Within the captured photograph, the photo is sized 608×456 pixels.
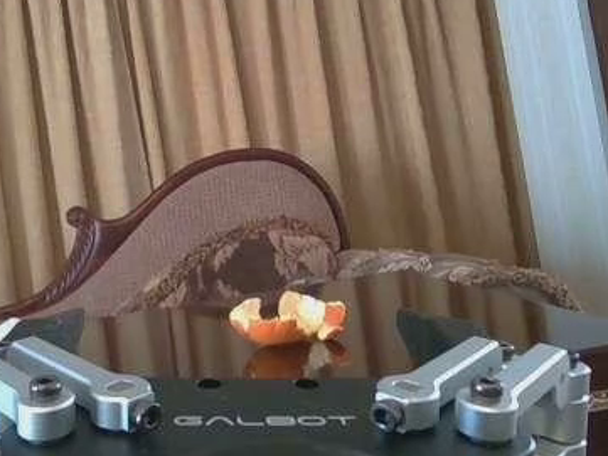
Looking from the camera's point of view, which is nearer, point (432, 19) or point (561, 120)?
point (561, 120)

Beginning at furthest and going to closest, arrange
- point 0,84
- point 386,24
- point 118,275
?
point 386,24 → point 0,84 → point 118,275

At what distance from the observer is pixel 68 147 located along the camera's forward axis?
7.673 feet

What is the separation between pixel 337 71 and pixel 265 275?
3.994 ft

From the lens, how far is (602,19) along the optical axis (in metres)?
1.871

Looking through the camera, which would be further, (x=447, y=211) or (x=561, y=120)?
(x=447, y=211)

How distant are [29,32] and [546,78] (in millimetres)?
1830

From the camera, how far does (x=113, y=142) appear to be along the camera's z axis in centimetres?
236.7

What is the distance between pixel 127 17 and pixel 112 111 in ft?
1.282

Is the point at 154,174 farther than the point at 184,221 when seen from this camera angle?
Yes

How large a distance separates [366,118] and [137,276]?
1.219m

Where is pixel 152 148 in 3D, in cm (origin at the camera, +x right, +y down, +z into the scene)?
(-58.0, -30.4, 246.6)

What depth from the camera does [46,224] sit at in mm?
2368

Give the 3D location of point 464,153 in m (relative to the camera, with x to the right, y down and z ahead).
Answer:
(0.647, -0.311, 2.806)

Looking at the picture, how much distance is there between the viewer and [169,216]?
76.49 inches

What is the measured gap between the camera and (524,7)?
2216 mm

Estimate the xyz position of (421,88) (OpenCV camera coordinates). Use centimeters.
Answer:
(47.3, -57.3, 273.1)

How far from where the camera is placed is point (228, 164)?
199.1cm

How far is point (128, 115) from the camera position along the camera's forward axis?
7.920ft

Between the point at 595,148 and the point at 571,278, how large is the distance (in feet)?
1.473

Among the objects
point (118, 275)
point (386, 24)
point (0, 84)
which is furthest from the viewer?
point (386, 24)

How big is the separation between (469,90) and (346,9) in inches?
24.05

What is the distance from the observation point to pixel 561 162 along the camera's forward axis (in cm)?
219.1
